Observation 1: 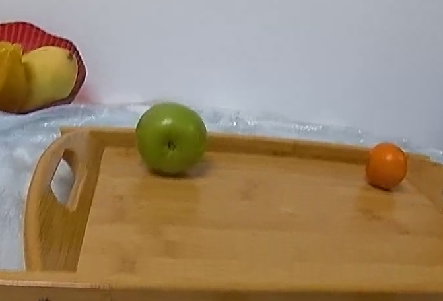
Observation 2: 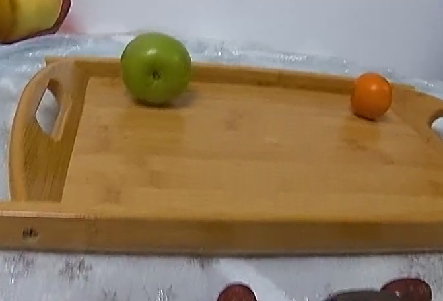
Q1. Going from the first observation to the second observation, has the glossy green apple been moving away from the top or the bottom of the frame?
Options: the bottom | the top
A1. the bottom

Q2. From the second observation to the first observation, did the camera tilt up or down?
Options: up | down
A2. up

